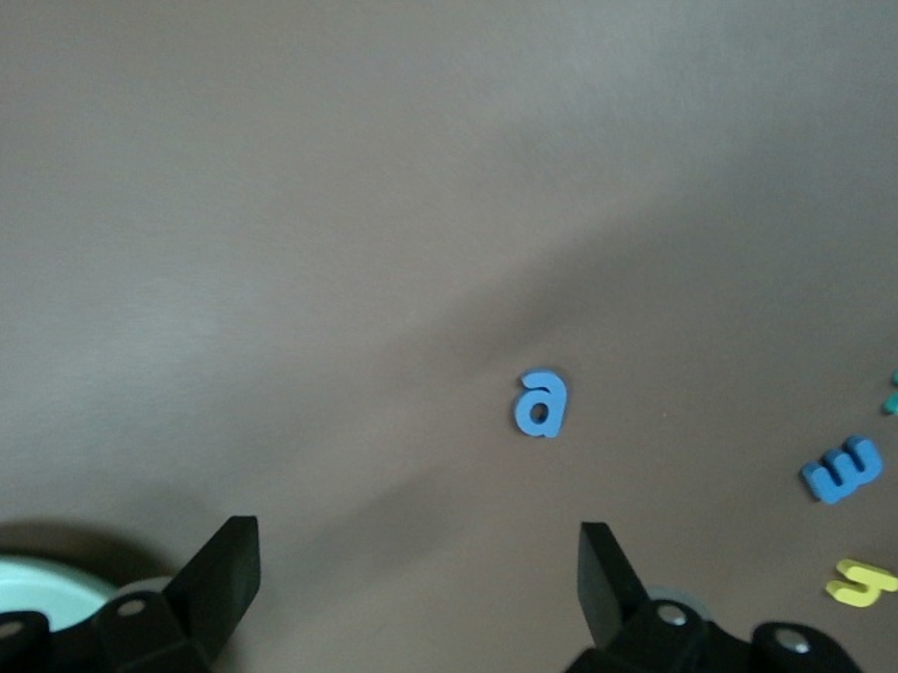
Viewed through the wrist-mounted camera, the round pale green plastic plate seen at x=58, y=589 is displaced vertically from the gripper's boresight by 0.072 metres down.
To center the small blue letter seen at x=547, y=391 on the tool axis, the gripper moves 0.057 metres right and 0.028 metres up.
Only counting the approach direction, the round pale green plastic plate is forward of the fingertip plane by 0.103 metres.
Projected onto the approach axis, the distance from the fingertips to the small blue letter seen at x=547, y=391 comes to 0.111 metres.
